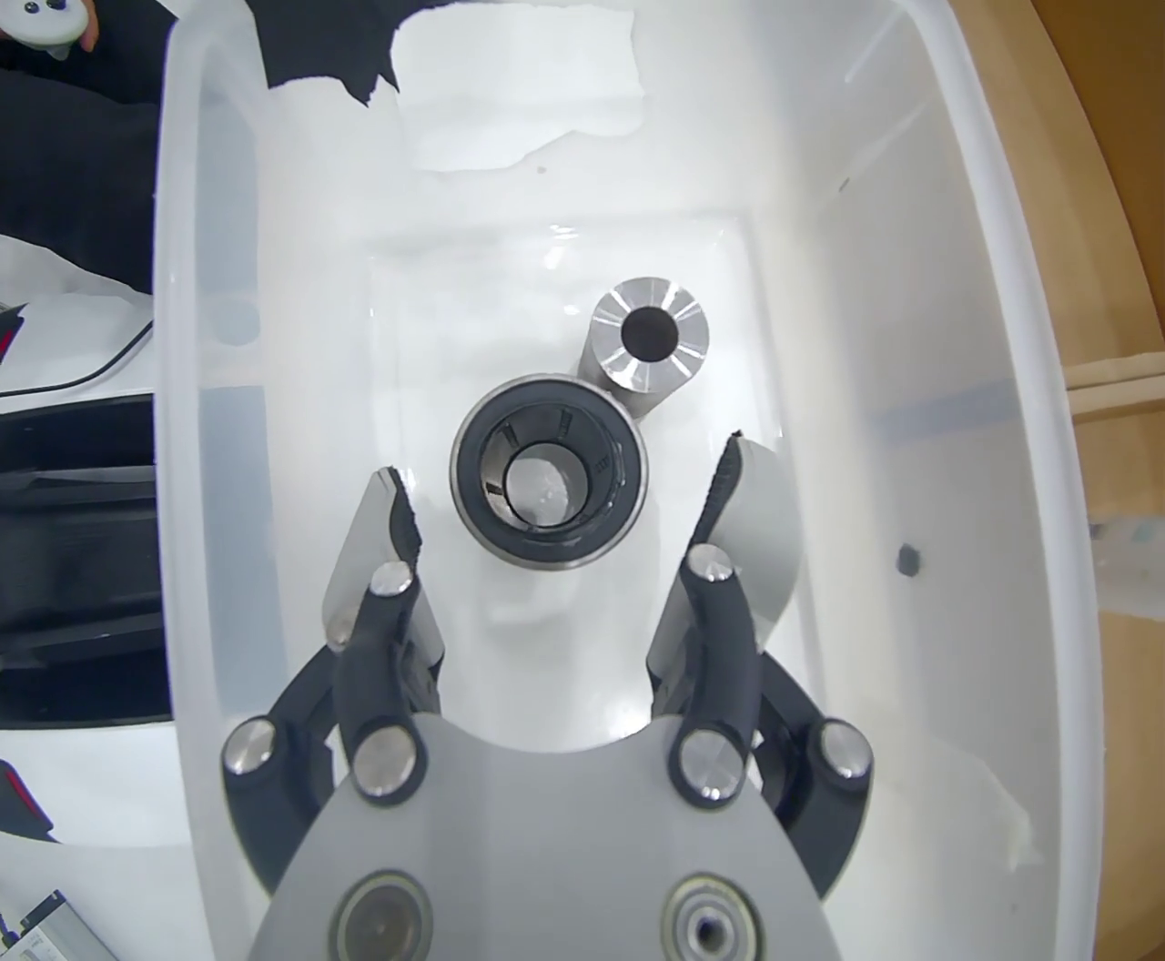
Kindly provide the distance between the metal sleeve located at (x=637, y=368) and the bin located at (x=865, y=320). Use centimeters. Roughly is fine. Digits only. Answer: 8
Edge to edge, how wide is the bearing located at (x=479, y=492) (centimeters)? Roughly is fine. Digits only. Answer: 5
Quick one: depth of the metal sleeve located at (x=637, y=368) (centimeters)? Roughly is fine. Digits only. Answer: 14
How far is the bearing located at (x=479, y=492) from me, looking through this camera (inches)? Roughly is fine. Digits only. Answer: 4
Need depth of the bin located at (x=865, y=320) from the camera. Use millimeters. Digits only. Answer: 139
